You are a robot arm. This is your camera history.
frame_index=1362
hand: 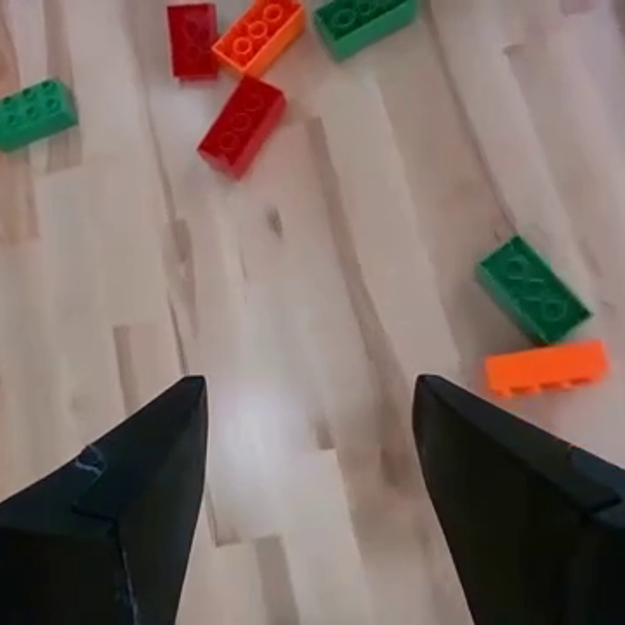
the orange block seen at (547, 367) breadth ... 2.5cm
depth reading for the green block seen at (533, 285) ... 33.2cm
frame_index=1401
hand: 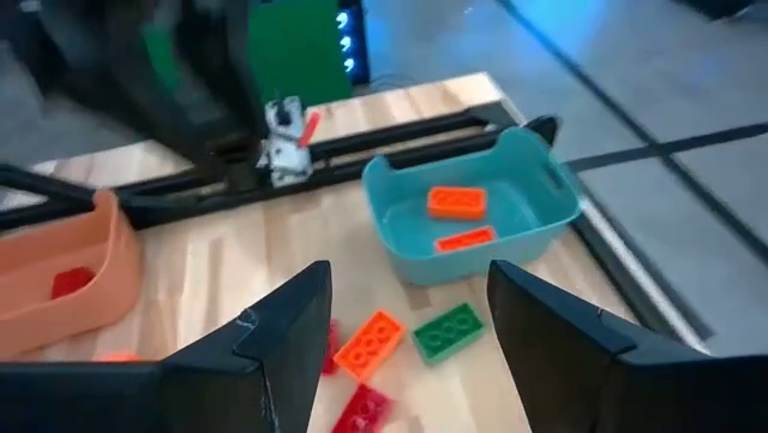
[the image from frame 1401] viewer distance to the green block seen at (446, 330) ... 36.9cm
